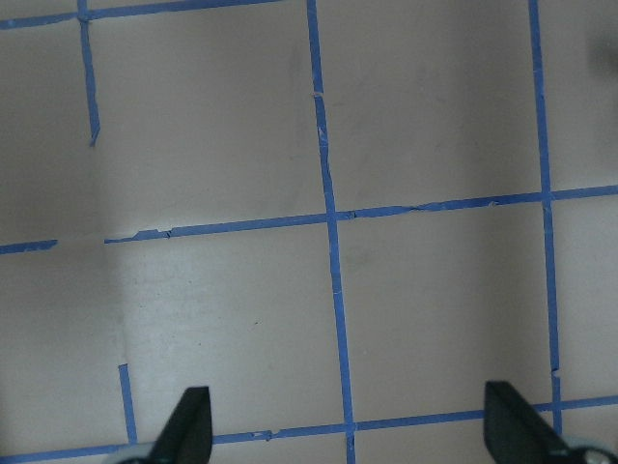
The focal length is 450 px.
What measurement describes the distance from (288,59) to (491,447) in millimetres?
433

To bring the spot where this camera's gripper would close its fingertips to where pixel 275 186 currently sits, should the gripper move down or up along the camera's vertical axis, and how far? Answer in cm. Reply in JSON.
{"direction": "up", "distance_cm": 10.8}

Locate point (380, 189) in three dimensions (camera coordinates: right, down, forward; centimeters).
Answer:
(7.7, -4.6, 49.3)

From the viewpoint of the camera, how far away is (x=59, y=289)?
497mm

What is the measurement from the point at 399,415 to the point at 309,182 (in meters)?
0.282

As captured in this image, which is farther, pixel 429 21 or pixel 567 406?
pixel 567 406

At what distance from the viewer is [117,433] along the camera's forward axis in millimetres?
509

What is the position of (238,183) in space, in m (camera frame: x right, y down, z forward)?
(-0.080, -0.053, 0.491)

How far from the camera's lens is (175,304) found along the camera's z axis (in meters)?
0.499

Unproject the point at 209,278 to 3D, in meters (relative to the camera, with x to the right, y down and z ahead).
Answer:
(-0.113, 0.052, 0.498)

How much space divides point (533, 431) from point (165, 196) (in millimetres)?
444

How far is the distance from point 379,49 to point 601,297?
370 mm

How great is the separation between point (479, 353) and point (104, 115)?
1.606 ft

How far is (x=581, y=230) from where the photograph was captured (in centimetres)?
49.8

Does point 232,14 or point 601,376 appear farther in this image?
point 601,376

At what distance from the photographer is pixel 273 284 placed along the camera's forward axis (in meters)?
0.499

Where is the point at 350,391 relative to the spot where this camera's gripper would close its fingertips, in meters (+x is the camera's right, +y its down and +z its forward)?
(0.032, 0.122, 0.348)

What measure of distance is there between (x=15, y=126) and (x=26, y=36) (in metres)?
0.097

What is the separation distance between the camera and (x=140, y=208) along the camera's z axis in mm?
492

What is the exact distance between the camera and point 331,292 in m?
0.500

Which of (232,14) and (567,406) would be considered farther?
(567,406)

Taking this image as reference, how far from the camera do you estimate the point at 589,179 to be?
494 millimetres

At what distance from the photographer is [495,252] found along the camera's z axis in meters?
0.499

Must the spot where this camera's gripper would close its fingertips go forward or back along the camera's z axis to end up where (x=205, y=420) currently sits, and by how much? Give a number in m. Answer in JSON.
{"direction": "back", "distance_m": 0.021}

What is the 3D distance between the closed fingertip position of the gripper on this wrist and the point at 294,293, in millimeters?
341
